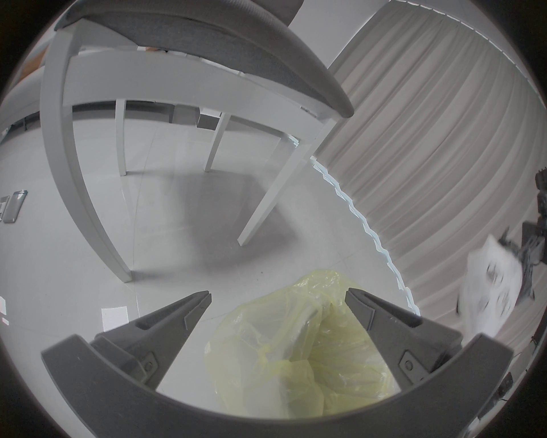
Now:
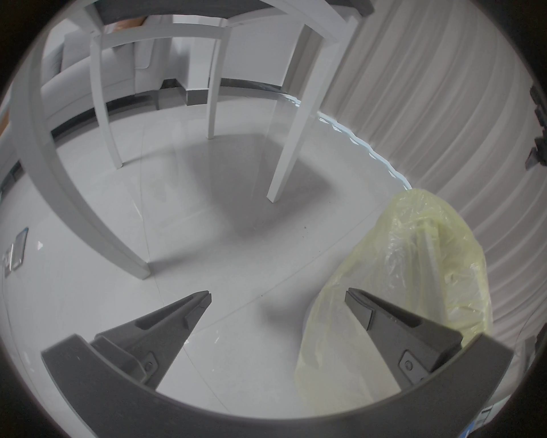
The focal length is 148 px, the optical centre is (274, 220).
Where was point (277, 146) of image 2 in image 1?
[262, 191]
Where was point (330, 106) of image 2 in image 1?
[325, 157]
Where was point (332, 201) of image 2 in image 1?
[294, 252]
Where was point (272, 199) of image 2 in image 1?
[241, 243]
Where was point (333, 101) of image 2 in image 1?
[329, 153]
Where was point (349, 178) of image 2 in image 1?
[319, 231]
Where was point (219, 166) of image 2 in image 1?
[206, 201]
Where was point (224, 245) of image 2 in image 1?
[193, 272]
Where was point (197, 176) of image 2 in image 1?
[186, 206]
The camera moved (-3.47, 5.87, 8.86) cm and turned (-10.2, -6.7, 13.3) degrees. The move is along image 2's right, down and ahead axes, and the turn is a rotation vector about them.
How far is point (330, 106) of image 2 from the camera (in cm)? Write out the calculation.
Same point in image 1: (325, 157)
Lens distortion: too large to triangulate
Depth ≈ 115.6 cm
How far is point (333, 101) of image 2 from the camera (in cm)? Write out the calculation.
Same point in image 1: (329, 153)
Lens distortion: too large to triangulate
Depth ≈ 111.2 cm
